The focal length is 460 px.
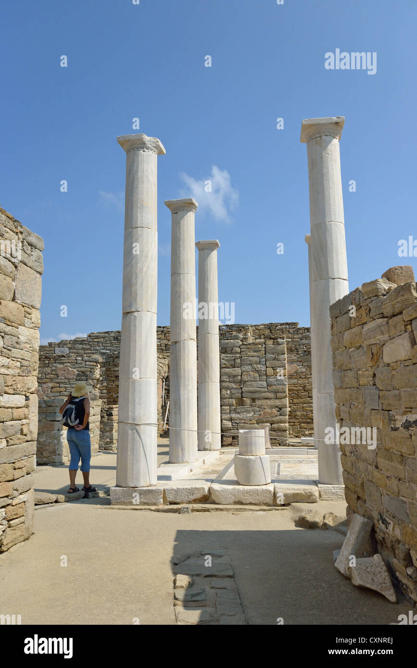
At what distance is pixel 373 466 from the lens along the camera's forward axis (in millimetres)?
4148

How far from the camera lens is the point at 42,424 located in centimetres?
1118

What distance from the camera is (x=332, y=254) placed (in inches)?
289

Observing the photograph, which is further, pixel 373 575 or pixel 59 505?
pixel 59 505

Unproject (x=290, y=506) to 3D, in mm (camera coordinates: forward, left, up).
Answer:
(6582, -1175, -2478)

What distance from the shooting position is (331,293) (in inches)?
283

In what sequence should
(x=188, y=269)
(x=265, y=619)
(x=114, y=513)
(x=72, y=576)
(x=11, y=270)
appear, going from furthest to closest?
(x=188, y=269)
(x=114, y=513)
(x=11, y=270)
(x=72, y=576)
(x=265, y=619)

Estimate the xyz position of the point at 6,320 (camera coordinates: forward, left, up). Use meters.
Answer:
(5.06, 2.24, 0.15)

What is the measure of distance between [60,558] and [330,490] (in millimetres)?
3902

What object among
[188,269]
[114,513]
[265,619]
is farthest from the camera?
[188,269]

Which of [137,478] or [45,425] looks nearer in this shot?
[137,478]

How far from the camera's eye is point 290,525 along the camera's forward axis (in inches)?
230

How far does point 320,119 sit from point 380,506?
624 centimetres

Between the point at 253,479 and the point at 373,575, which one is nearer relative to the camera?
the point at 373,575

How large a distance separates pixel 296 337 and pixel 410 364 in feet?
47.8

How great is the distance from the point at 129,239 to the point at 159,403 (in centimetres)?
1331

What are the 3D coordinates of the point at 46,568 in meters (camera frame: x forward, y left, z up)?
(4.49, 1.59, -2.30)

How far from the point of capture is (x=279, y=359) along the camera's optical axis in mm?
14305

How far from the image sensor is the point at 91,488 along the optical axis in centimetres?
766

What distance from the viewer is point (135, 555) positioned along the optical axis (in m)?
4.79

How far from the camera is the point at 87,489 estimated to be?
7.57 meters

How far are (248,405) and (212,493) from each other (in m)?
7.45

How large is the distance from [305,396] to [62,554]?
1307 cm
